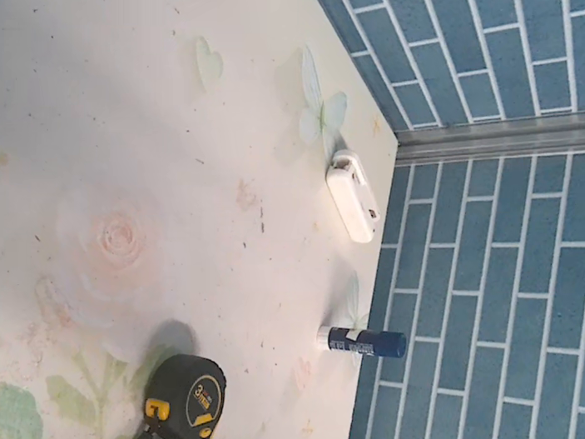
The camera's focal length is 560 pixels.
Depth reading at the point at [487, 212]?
75.8 cm
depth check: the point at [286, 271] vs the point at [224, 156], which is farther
The point at [286, 271]
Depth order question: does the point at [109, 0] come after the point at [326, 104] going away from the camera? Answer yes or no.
No
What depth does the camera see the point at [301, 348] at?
60.7 cm
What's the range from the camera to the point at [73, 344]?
34.2 cm
